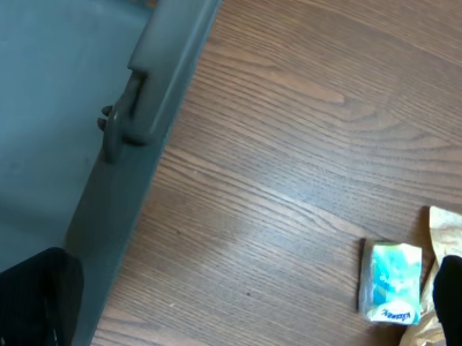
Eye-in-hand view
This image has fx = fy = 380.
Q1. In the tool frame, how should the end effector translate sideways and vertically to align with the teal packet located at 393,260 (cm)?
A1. Right 13.2 cm, down 18.7 cm.

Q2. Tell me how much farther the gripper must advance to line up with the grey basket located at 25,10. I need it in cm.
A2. About 29.5 cm.

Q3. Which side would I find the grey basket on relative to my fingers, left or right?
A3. Left.

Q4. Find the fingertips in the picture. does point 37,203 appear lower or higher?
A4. Higher.

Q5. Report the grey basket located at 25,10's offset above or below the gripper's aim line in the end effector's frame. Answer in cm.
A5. Up 2.7 cm.

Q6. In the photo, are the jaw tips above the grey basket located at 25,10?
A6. No.

